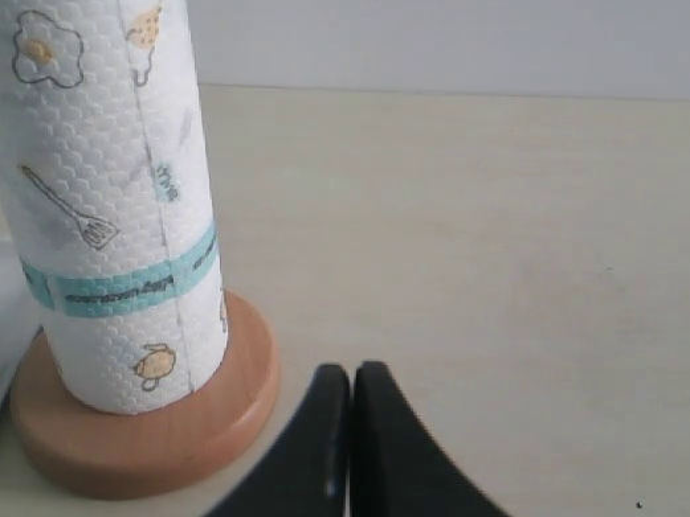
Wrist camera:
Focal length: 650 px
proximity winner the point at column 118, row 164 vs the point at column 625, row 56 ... the point at column 118, row 164
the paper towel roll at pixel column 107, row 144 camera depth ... 0.21 meters
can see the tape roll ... no
